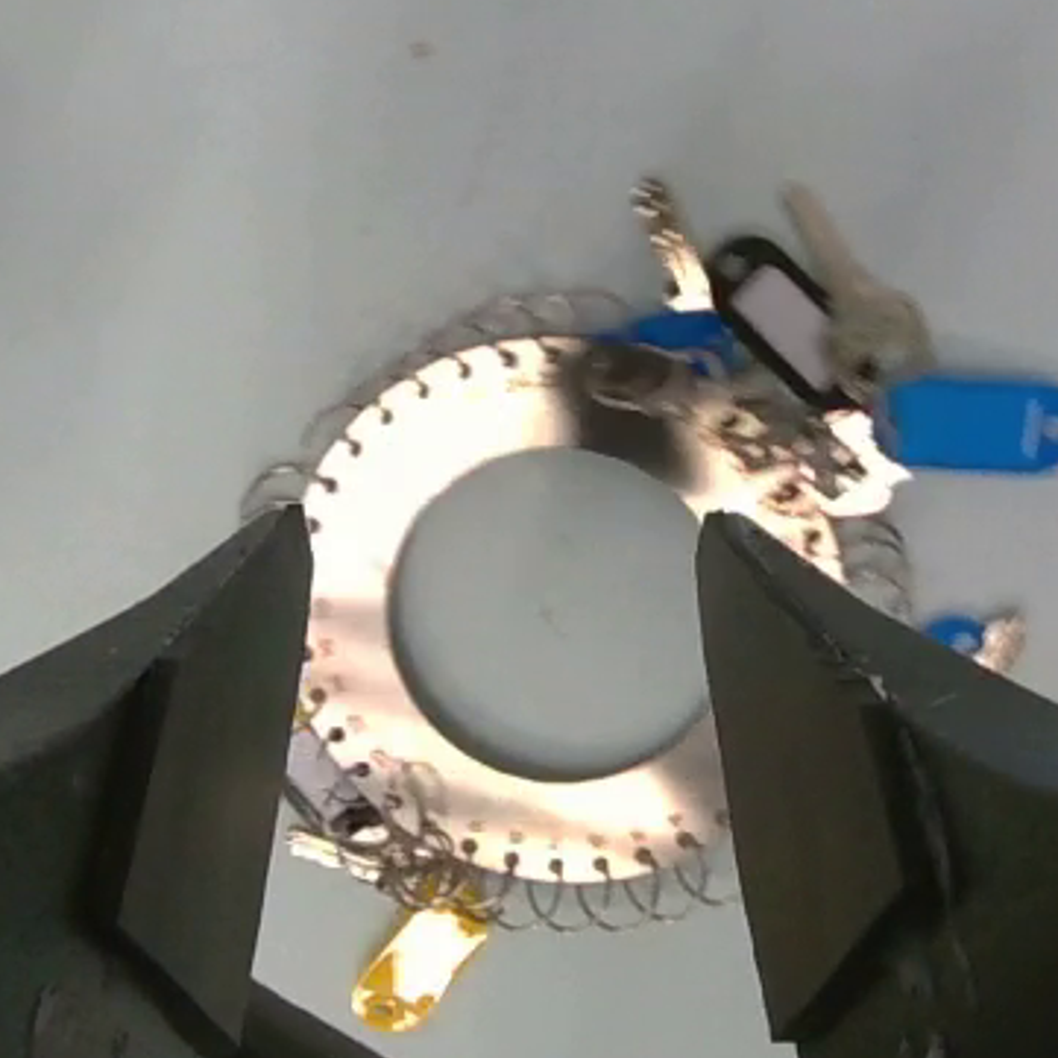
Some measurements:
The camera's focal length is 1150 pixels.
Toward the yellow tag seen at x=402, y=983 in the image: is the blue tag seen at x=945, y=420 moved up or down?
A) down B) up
A)
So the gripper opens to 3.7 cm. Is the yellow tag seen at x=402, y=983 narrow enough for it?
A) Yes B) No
A)
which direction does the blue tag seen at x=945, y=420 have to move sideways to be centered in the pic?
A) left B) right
A)
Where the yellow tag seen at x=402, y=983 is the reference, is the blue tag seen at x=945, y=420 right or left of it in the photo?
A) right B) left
A)
